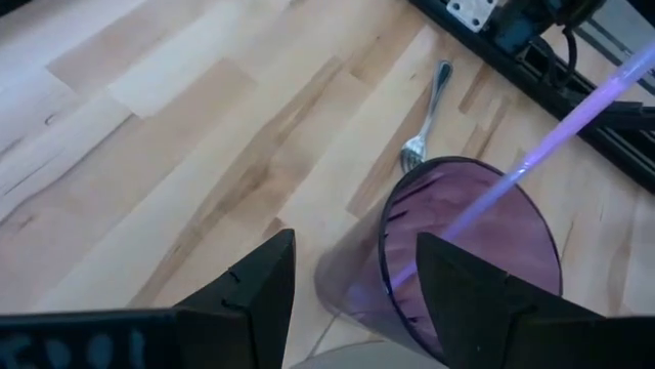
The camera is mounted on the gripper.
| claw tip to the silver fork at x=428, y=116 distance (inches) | 11.2 |
